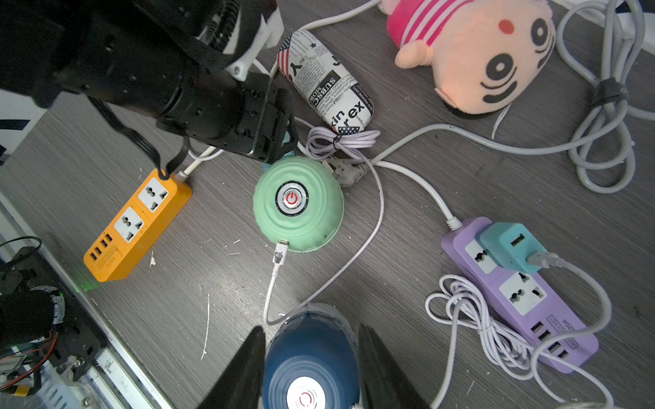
**Question:** Identify which of the orange power strip near [153, 206] and the purple power strip near [522, 297] is closer to the gripper's fingertips.
**Answer:** the purple power strip

**Question:** is the orange power strip near [153, 206] farther from the camera than the mint green grinder or closer? one word please
**Answer:** farther

**Question:** To drag the purple power strip near [522, 297] across to the mint green grinder, does it go up or down in the image?
**Answer:** up

**Question:** As pictured, are the gripper fingers to the left or the right of the mint green grinder?
**Answer:** right

